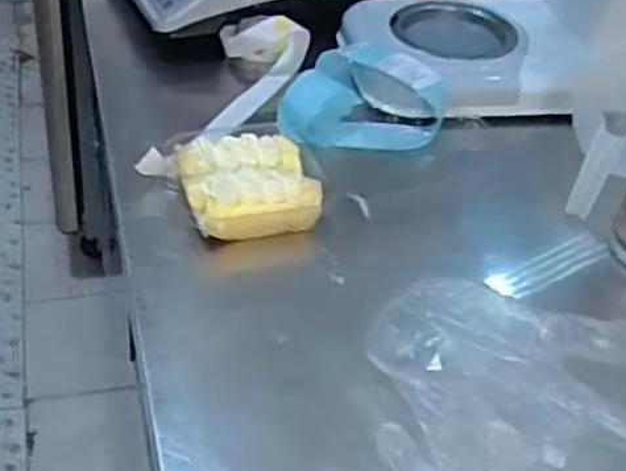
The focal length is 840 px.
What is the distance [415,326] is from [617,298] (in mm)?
239

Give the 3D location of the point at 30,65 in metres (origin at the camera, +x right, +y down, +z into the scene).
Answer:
(-0.755, -0.457, 2.177)

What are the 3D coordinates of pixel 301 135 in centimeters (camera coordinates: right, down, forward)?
(-1.3, -9.8, 82.4)

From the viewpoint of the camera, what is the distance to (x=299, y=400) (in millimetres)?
609

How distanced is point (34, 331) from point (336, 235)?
3.404 ft

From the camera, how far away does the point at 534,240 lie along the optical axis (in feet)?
2.52

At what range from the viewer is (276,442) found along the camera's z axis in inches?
22.61

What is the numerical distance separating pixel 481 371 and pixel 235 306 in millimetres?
194

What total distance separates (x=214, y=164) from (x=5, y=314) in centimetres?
104.0

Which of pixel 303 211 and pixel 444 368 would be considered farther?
pixel 303 211

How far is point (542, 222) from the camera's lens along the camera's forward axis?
0.78 m

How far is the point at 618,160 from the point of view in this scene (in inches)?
31.49

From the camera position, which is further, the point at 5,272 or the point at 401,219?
the point at 5,272

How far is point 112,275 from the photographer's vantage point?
1.68m

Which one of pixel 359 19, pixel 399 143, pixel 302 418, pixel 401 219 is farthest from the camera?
pixel 359 19

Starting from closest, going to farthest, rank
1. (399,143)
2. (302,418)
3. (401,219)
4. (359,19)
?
(302,418) < (401,219) < (399,143) < (359,19)

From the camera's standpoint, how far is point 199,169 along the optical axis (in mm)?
741

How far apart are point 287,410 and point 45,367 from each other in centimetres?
104.2

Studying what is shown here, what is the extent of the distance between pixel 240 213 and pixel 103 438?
847mm

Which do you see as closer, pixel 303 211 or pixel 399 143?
pixel 303 211

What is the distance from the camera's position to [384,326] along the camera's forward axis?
0.62 m

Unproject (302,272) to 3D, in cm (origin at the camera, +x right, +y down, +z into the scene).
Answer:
(-1.0, 3.0, 70.8)

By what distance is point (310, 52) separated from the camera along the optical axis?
92.4 cm
